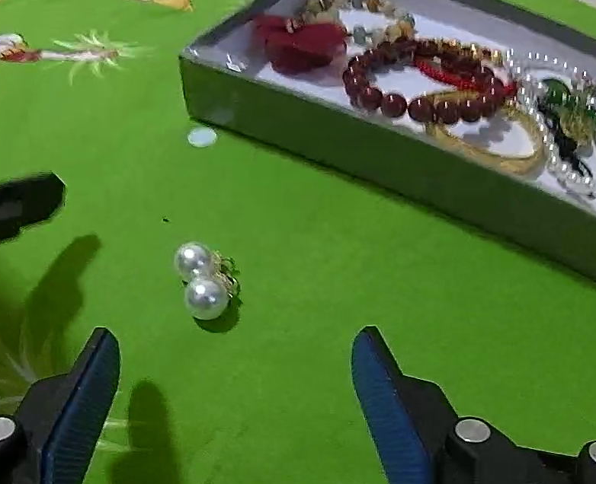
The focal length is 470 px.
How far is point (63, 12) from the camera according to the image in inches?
11.12

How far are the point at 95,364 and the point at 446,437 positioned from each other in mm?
74

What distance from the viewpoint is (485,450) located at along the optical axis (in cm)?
7.2

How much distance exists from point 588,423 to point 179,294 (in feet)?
0.480

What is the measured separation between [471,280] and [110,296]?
0.411 ft

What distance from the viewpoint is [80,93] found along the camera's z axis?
0.219 metres

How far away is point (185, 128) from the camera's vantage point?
7.98 inches

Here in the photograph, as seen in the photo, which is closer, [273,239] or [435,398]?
[435,398]

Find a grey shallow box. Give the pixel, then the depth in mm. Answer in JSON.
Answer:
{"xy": [477, 208], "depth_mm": 166}

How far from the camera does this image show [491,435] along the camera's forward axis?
0.076 meters

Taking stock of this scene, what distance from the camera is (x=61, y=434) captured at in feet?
0.232

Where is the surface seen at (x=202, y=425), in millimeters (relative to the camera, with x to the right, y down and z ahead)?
(-26, 52, 124)

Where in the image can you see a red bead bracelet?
(424, 86)

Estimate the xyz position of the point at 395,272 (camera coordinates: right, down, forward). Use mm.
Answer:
(34, 11, 161)

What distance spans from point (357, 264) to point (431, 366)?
44 millimetres

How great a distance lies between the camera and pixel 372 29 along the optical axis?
0.249 m

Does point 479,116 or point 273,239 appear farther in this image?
point 479,116

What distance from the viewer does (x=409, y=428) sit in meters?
0.082

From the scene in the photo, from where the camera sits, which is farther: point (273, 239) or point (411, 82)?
point (411, 82)
